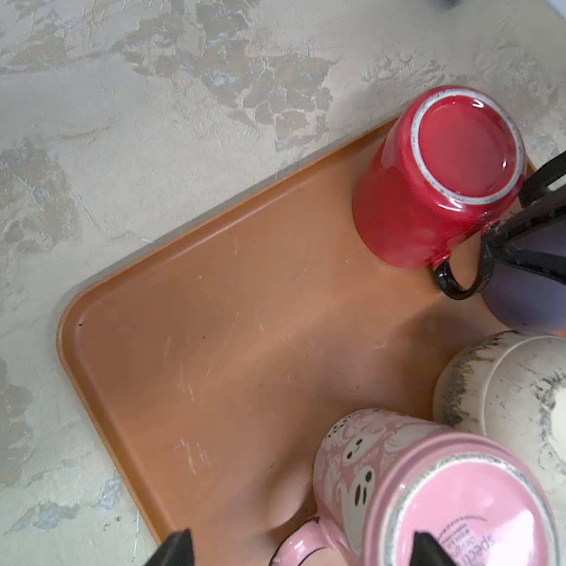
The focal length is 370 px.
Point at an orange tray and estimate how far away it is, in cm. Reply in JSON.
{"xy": [258, 330], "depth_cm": 26.4}
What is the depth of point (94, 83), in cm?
28.1
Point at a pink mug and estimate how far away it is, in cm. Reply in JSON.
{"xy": [404, 476], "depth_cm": 14.6}
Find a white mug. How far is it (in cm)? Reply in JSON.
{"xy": [524, 389], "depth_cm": 19.5}
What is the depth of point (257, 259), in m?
0.27
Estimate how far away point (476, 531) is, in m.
0.15
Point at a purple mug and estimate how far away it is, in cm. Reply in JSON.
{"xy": [528, 301], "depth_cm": 25.5}
